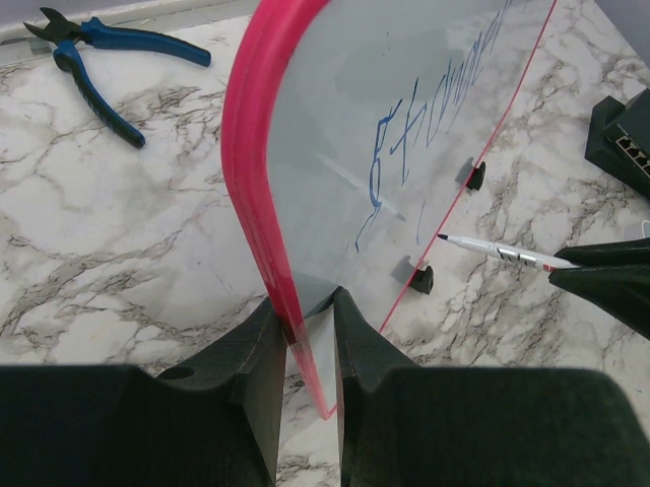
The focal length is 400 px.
Question: If the gripper pushed the marker at (x=511, y=254) sideways away from itself, which way would the marker at (x=511, y=254) slide, left or right, from the camera's view?
Answer: right

Question: Which side, right or left, should the arm veer to deliberately nudge the marker at (x=511, y=254)?
Answer: right

